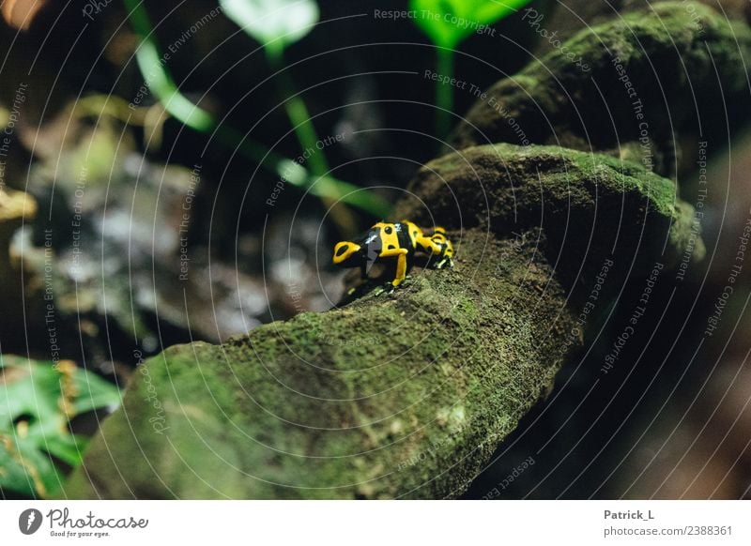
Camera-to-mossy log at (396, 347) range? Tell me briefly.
Depth: 6.1 inches.
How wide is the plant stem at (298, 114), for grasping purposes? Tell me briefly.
Approximately 0.3 inches.
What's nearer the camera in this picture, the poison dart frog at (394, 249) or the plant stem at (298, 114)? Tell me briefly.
the poison dart frog
